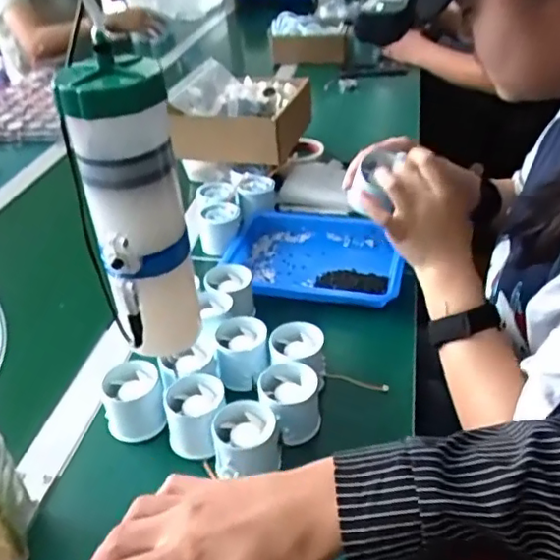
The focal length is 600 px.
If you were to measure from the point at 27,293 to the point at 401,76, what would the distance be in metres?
1.12

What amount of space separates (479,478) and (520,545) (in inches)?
1.70

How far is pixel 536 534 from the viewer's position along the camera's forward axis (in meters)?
0.35

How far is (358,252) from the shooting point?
79.7 cm

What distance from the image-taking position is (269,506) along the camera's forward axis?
363 millimetres

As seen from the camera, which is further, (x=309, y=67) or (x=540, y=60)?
(x=309, y=67)

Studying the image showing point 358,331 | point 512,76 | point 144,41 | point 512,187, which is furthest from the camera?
point 144,41

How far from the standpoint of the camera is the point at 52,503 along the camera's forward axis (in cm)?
50.4

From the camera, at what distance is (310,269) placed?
0.78m

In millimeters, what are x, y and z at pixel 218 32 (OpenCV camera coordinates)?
(-259, -1041, 2523)

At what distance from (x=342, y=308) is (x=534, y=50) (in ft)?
1.09

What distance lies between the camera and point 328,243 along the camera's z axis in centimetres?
81.2

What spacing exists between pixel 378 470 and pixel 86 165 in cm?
25.0

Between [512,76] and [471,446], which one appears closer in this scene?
[471,446]

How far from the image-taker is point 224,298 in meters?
0.65

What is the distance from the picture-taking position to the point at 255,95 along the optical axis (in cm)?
99.8

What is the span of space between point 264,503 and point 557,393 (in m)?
0.24

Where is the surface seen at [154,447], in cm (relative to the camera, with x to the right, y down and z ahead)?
(-11.6, 15.5, 55.6)

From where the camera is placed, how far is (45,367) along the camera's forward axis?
2.554ft

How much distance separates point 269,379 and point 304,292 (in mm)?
162

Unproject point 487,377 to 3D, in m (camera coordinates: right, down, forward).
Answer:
(0.185, 0.087, 0.533)

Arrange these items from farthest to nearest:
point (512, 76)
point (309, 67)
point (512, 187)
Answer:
point (309, 67) > point (512, 187) > point (512, 76)

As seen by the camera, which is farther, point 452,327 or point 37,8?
point 37,8
